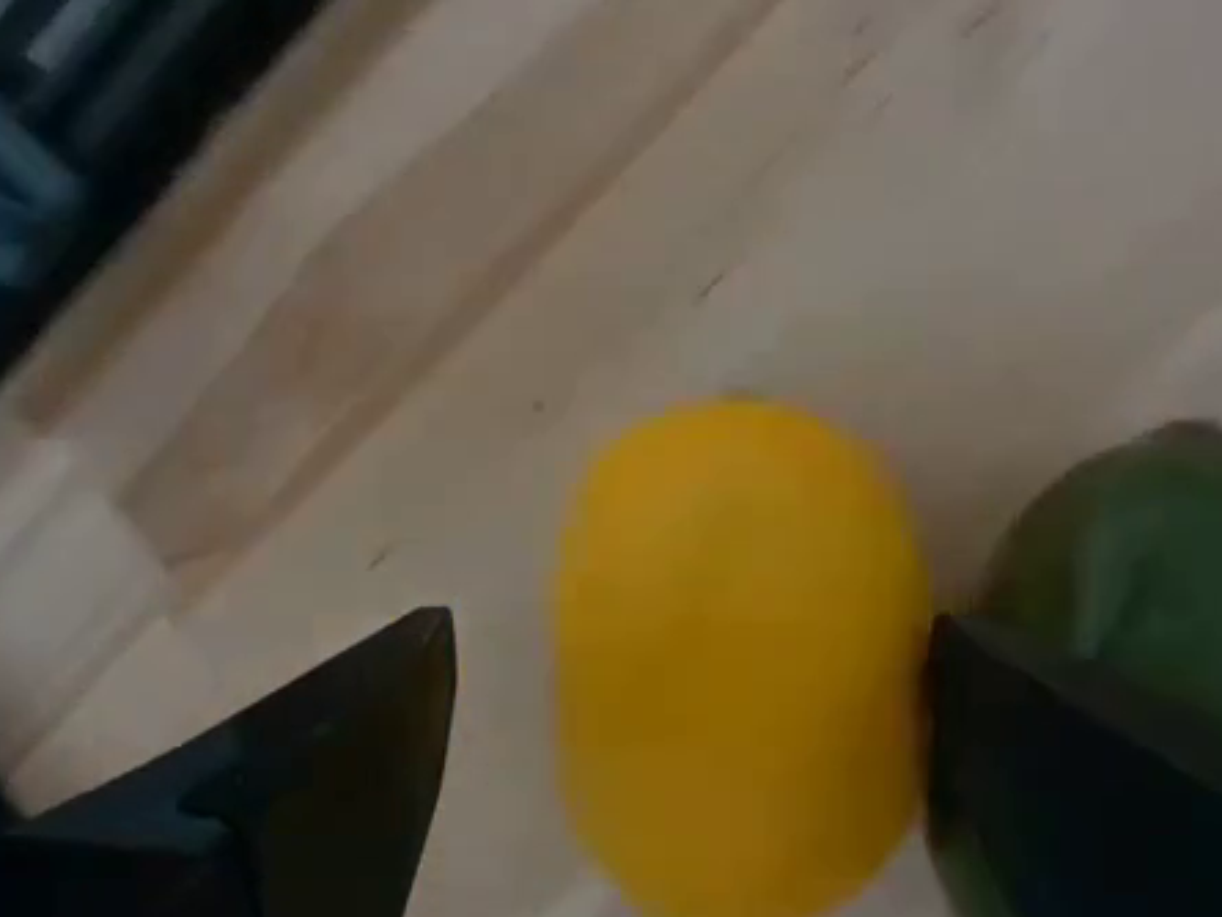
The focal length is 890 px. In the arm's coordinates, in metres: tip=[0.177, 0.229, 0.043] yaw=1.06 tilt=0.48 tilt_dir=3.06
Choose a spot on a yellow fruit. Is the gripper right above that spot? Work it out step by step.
Yellow fruit: at (740, 594)
Going straight down, the gripper lands at: (710, 656)
Error right in the picture ≈ 0.004 m
Error up in the picture ≈ 0.008 m
Picture right, in the arm's axes = (cos(yaw), sin(yaw)) = (cos(1.06), sin(1.06)) = (0.489, 0.872)
Picture up, in the arm's axes = (-sin(yaw), cos(yaw)) = (-0.872, 0.489)
Move = error right · picture right + error up · picture up = 0.004 · (0.489, 0.872) + 0.008 · (-0.872, 0.489) = (-0.005, 0.007) m
Goal = tip + move = (0.177, 0.229) + (-0.005, 0.007) = (0.172, 0.236) m
Distance to move = √((-0.005)² + 0.007²) = 0.009 m
Lined up (within 0.02 m)? 0.009 < 0.02, so yes
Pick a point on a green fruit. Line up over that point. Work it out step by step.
Green fruit: at (1184, 572)
Going straight down, the gripper lands at: (710, 656)
Error right in the picture ≈ 0.055 m
Error up in the picture ≈ 0.010 m
Picture right, in the arm's axes = (cos(yaw), sin(yaw)) = (cos(1.06), sin(1.06)) = (0.489, 0.872)
Picture up, in the arm's axes = (-sin(yaw), cos(yaw)) = (-0.872, 0.489)
Move = error right · picture right + error up · picture up = 0.055 · (0.489, 0.872) + 0.010 · (-0.872, 0.489) = (0.018, 0.053) m
Goal = tip + move = (0.177, 0.229) + (0.018, 0.053) = (0.195, 0.282) m
Distance to move = √(0.018² + 0.053²) = 0.056 m
Lined up to begin with (within 0.02 m)? 0.056 ≥ 0.02, so no
